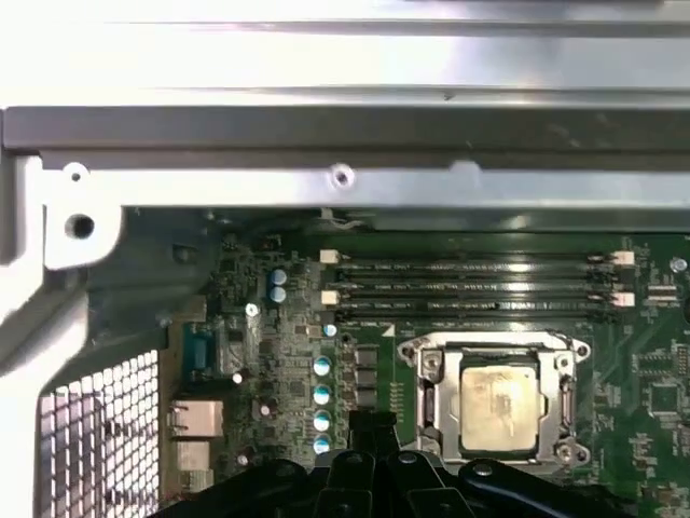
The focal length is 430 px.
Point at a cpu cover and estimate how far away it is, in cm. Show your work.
Pixel: (494, 351)
Opposite edges: (416, 403), (575, 403)
Size in pixels = 575 - 416 = 159 px
Physical size ≈ 8.2 cm
Distance = focal length * physical size / size in pixels = 430 * 8.2 / 159 = 22.2 cm
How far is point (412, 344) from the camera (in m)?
0.226
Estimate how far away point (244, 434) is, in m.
0.227
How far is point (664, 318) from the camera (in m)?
0.227
